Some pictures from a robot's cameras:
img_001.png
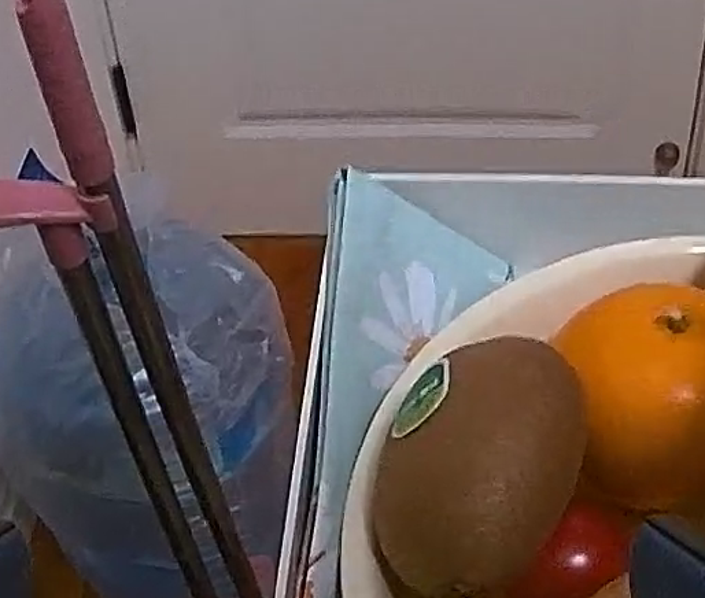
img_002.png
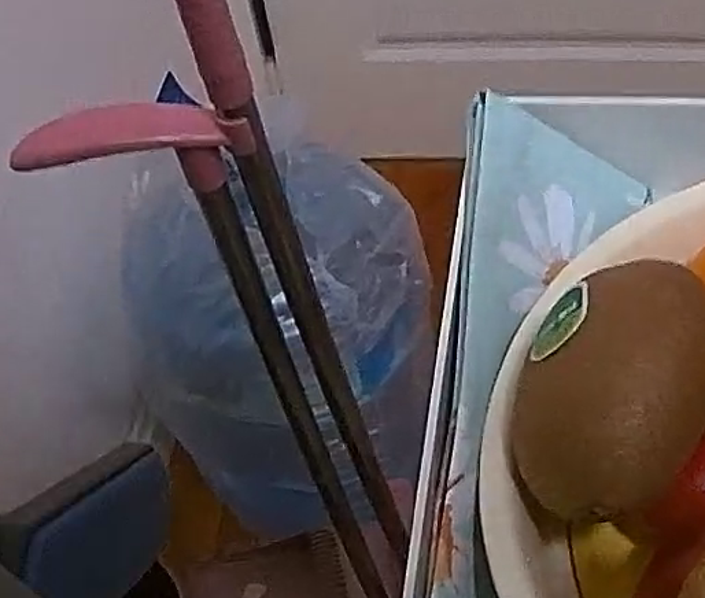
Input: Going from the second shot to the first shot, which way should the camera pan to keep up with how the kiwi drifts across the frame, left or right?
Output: Left.
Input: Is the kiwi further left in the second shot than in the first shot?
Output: No.
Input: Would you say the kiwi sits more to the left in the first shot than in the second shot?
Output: Yes.
